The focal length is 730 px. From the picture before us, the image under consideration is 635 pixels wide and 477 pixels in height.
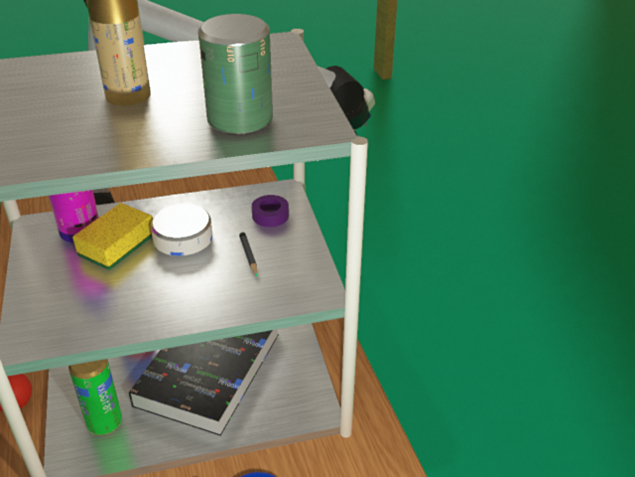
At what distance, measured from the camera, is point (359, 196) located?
0.821 metres

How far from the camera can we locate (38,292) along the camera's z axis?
957mm

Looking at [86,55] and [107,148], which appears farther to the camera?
[86,55]

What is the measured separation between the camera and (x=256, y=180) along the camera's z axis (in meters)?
1.637

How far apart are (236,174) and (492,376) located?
95.2cm

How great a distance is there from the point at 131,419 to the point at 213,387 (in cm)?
13.3

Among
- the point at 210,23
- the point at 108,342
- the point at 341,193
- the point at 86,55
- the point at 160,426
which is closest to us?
the point at 210,23

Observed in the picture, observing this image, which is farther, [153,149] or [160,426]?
[160,426]

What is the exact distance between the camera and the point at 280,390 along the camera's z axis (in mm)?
1145

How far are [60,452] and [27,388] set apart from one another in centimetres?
12.7

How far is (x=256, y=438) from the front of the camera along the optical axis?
1.073m

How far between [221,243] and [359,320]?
124.1 centimetres

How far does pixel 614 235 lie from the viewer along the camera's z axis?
2.564 metres

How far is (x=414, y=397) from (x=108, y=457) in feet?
3.648

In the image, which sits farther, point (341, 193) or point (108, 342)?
point (341, 193)

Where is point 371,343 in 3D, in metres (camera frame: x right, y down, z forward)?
(0.160, 0.310, 2.152)

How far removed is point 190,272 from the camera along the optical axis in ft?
3.246

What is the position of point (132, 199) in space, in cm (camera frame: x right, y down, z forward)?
(-40.1, -8.5, 157.7)

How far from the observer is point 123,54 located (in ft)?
2.652

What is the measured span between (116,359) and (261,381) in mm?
245

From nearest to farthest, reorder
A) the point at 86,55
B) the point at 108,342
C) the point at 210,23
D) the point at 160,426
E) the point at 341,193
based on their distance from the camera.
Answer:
the point at 210,23 → the point at 108,342 → the point at 86,55 → the point at 160,426 → the point at 341,193

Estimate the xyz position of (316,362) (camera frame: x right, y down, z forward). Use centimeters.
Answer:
(-0.2, 20.2, 119.1)

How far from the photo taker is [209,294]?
956 mm
